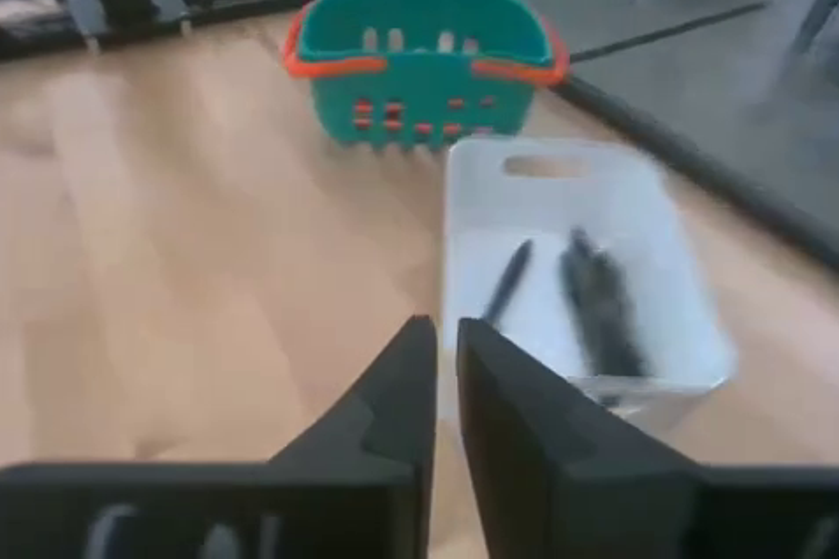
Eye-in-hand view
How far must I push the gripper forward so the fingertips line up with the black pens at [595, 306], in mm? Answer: 254 millimeters.
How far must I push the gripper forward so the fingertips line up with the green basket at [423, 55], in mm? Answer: 374 millimeters.
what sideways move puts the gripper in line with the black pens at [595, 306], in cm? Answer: Right: 12.4 centimeters.
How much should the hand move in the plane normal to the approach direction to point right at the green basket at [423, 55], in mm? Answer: Right: 7 millimeters and up: 35 millimeters.
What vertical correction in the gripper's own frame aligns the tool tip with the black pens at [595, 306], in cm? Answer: Down: 12.4 centimeters.
